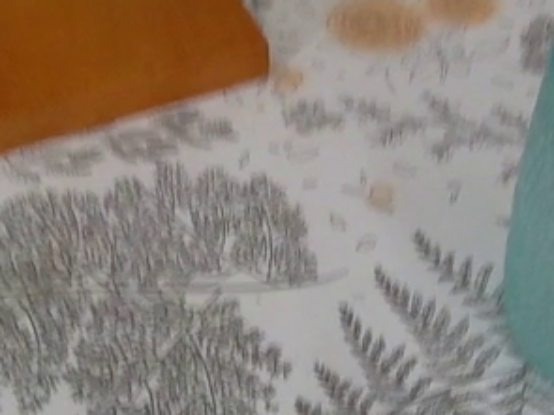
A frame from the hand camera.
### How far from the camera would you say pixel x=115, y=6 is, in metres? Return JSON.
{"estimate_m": 0.292}

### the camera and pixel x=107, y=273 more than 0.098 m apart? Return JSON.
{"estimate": true}

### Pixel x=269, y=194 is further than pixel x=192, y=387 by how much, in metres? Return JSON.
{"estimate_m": 0.043}

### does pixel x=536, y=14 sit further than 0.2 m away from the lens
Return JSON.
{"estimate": true}

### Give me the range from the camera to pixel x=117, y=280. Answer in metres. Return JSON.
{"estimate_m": 0.233}

